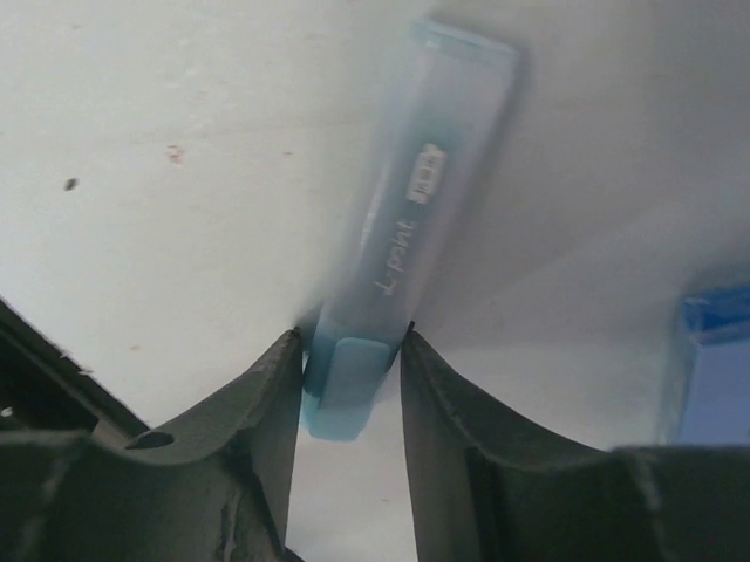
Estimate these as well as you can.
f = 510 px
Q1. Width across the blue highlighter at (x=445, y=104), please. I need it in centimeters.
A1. ~2.3cm

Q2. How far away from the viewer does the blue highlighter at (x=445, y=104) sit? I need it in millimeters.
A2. ~108mm

